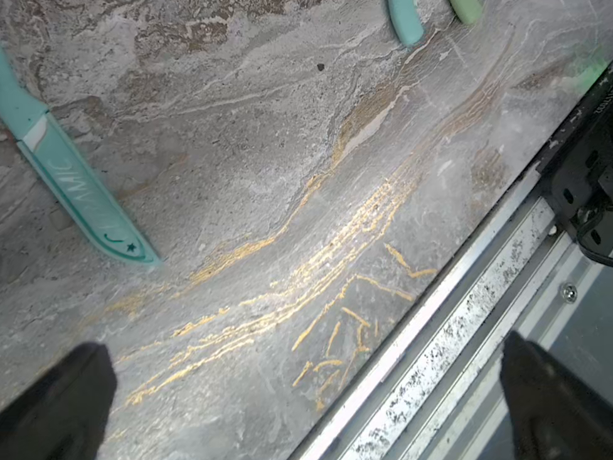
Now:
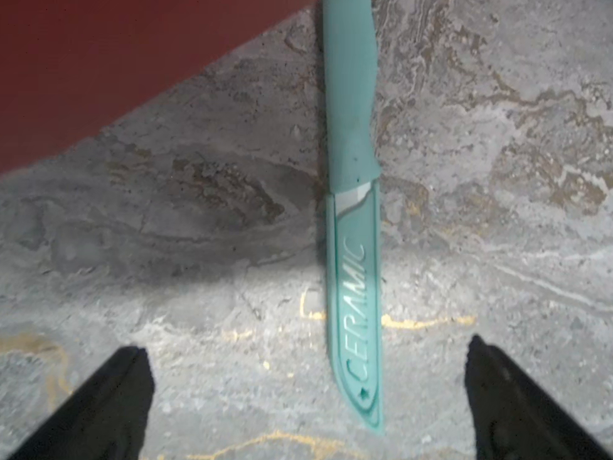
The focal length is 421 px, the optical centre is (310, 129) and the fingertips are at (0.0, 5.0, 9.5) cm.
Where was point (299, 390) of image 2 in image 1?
[89, 278]
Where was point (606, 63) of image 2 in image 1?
out of view
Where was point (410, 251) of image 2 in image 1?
[111, 142]
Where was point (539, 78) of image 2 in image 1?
out of view
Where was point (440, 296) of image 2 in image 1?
[152, 156]
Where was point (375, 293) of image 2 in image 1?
[94, 181]
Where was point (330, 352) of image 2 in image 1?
[89, 239]
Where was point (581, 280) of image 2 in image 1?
[244, 85]
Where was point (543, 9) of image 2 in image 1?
out of view
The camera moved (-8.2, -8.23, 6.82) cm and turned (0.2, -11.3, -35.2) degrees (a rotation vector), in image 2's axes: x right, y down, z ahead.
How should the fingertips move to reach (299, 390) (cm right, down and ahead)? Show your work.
Same point in image 1: (89, 278)
Lens distortion: small
With the camera's turn undone = (89, 278) rotated by (-0.2, 11.3, 35.2) degrees = (141, 148)
Disparity in y = 148 - 390 = -242 px
Pixels from centre = 148 - 129 = 19 px
Depth = (focal length * move down - pixels from centre * move ahead) / disparity = (421 * (-8.23) - 19 * 6.82) / (-242) = (-3464.83 - 129.58) / (-242) = -3594.41 / (-242) = 14.9 cm
Right of the camera: about -0.4 cm
Down from the camera: about 8.7 cm
Offset = (right, down, depth) - fingertips = (-0.4, 8.7, 14.9) - (0.0, 5.0, 9.5) = (-0.4, 3.7, 5.4) cm
Is that point where the fingertips would close? no
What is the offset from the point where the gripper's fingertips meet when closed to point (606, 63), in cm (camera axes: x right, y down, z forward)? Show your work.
Same point in image 1: out of view, so can't triangulate
Estimated depth: about 16.7 cm
Right of the camera: about 11.8 cm
Down from the camera: about -2.4 cm
Offset = (right, down, depth) - fingertips = (11.8, -2.4, 16.7) - (0.0, 5.0, 9.5) = (11.8, -7.4, 7.2) cm
Is that point where the fingertips would close? no
